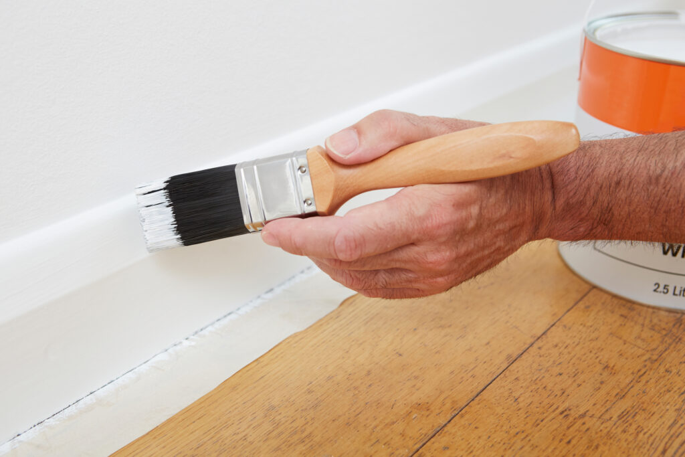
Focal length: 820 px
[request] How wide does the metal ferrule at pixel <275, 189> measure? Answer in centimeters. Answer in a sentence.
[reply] Edge to edge, the metal ferrule at pixel <275, 189> spans 4.1 cm.
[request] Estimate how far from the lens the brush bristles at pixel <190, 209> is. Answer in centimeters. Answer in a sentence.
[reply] The brush bristles at pixel <190, 209> appears at a camera distance of 45.7 cm.
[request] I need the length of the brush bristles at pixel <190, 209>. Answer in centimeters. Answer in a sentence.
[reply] Along its longest axis, the brush bristles at pixel <190, 209> measures 5.6 cm.
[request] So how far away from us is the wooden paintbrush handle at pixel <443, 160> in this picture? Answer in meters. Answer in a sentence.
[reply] The wooden paintbrush handle at pixel <443, 160> appears at a camera distance of 0.423 m.
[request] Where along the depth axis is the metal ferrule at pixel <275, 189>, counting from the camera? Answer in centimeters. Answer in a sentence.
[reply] From the viewpoint of this photo, the metal ferrule at pixel <275, 189> is 44.5 cm away.
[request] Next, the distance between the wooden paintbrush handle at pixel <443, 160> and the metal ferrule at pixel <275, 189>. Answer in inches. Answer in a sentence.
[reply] A string stretched from the wooden paintbrush handle at pixel <443, 160> to the metal ferrule at pixel <275, 189> would measure 3.6 in.
